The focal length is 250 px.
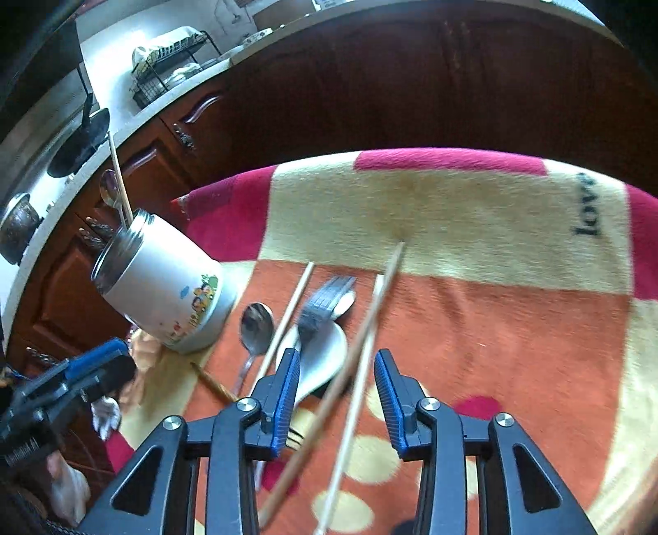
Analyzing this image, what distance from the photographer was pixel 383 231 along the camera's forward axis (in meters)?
0.192

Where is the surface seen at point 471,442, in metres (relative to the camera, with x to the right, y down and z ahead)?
(0.046, 0.049, 0.063)

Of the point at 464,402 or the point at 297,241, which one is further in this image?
the point at 297,241

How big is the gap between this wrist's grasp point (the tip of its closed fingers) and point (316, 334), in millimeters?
49

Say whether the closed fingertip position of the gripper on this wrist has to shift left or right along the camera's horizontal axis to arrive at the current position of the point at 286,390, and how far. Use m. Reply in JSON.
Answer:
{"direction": "left", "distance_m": 0.018}

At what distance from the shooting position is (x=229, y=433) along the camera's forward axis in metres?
0.062

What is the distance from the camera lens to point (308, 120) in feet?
2.710

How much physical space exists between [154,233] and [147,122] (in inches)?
28.45

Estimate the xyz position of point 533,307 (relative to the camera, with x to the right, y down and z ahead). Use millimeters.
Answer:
(135, 10, 130)

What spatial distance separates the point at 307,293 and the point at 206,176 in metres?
0.806

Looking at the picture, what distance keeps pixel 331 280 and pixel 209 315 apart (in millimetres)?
118

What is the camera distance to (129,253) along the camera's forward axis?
0.149m

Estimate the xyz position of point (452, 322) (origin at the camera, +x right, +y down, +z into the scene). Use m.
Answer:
(0.080, 0.020, 0.153)

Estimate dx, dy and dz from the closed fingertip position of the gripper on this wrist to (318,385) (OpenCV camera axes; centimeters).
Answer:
(-0.9, 2.4, 2.9)

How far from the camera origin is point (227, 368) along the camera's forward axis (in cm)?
20.4

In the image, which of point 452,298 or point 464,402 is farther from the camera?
point 452,298

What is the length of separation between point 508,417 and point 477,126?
33.84 inches

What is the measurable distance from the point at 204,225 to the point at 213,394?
0.231 m

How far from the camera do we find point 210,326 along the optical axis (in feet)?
0.723

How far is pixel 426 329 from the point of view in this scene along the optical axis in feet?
0.522

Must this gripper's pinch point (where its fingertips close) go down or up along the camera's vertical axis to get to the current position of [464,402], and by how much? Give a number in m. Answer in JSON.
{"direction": "down", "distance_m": 0.029}

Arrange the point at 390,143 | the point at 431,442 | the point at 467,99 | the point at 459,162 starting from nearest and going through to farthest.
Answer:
the point at 431,442
the point at 459,162
the point at 467,99
the point at 390,143

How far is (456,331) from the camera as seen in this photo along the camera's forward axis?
149 mm

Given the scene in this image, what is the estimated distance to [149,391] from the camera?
0.226m

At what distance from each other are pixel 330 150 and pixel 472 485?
1.088 meters

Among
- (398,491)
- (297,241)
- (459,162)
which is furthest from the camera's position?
(297,241)

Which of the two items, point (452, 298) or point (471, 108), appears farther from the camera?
point (471, 108)
